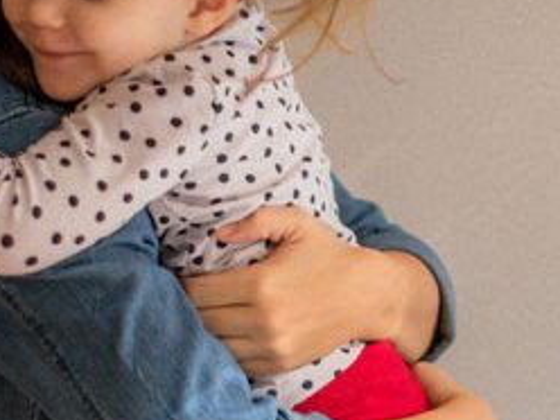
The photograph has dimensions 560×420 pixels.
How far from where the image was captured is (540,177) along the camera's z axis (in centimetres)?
288

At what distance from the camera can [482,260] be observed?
2917mm

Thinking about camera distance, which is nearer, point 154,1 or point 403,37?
point 154,1

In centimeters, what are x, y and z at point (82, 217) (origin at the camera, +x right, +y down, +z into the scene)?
(-12, 1, 161)

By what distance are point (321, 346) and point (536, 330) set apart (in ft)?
3.89

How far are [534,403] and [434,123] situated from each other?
1.18ft

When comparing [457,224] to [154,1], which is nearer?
[154,1]

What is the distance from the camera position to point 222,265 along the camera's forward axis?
70.3 inches

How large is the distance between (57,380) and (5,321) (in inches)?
2.2

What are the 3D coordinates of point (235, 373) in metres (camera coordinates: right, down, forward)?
(-0.03, 0.11, 1.62)

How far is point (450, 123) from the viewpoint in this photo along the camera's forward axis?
9.50 feet

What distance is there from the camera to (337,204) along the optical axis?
6.78 feet

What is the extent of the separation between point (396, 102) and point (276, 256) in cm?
116

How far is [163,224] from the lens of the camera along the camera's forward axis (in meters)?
1.78

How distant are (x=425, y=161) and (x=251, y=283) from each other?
121 centimetres

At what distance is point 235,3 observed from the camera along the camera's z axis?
1853 mm

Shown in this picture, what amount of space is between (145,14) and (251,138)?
119mm

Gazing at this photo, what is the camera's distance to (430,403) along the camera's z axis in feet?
6.24

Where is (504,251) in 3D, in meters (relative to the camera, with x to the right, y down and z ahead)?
(0.26, 0.05, 2.91)

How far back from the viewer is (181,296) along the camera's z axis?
1630 millimetres
